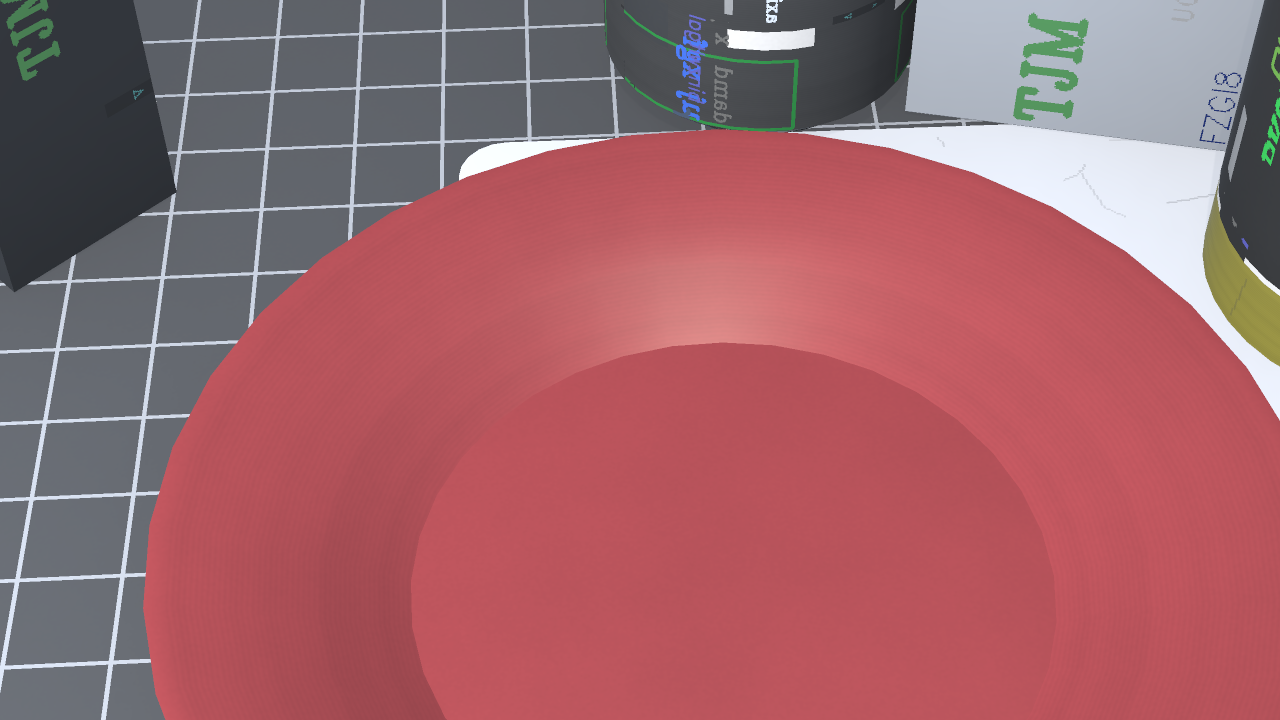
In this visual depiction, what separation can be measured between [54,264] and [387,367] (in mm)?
76

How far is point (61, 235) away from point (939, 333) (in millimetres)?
161

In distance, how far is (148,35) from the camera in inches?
17.71

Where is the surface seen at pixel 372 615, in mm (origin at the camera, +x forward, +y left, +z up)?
(342, 42, -40)

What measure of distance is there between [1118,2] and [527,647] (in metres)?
0.164

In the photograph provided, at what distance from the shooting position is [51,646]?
0.347 m

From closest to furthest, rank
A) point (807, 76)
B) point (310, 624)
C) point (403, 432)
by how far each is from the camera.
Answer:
point (310, 624) → point (403, 432) → point (807, 76)

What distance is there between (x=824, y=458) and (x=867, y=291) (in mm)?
35

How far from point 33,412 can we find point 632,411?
0.344ft

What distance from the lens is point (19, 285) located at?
399 millimetres

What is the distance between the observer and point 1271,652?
32.4 cm

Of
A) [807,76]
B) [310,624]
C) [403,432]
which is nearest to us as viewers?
[310,624]

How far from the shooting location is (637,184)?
1.292ft

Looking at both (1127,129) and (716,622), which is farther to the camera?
(1127,129)

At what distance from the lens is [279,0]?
0.457m

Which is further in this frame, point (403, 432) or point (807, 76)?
point (807, 76)

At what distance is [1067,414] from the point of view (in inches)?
14.37

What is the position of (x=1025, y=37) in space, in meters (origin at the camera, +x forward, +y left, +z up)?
(0.411, -0.073, 0.061)

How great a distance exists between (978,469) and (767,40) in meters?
0.092

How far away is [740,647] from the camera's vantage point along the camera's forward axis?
1.117 ft

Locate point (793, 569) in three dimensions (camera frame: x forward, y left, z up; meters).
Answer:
(0.351, -0.025, -0.034)

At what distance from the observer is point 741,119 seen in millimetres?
417
